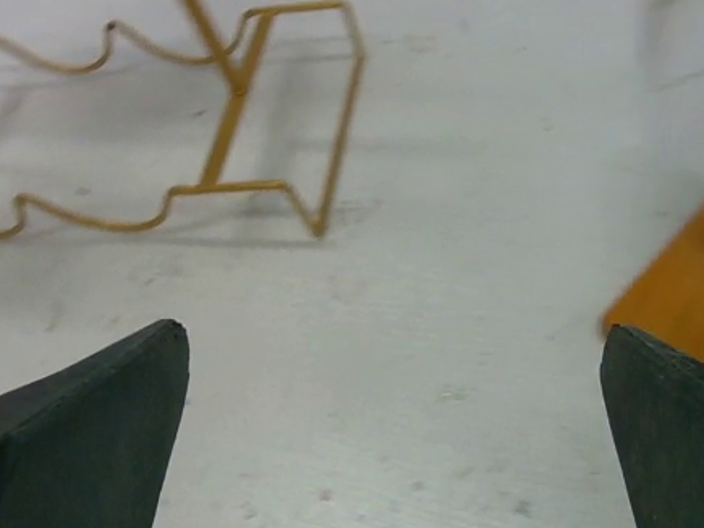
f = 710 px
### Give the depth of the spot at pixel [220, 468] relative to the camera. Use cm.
Approx. 35.3cm

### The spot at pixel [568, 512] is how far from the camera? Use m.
Approx. 0.297m

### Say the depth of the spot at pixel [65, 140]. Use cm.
Approx. 51.9cm

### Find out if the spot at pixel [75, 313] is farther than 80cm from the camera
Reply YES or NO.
NO

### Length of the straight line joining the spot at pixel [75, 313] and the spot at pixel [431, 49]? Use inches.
Approx. 11.1in

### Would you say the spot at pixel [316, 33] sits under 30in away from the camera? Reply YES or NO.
YES

